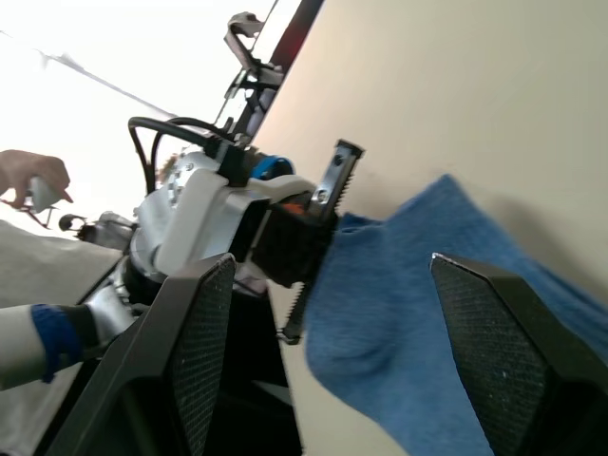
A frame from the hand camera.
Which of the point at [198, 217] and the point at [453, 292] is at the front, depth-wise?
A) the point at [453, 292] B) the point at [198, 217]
A) the point at [453, 292]

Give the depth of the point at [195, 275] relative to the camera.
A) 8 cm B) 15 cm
A) 8 cm

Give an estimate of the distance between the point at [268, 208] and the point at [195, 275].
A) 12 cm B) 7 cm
A) 12 cm

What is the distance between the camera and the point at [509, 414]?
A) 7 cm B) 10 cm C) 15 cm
A) 7 cm

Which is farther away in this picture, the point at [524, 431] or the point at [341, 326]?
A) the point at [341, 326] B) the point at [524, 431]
A) the point at [341, 326]

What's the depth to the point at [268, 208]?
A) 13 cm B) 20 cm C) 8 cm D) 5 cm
B) 20 cm

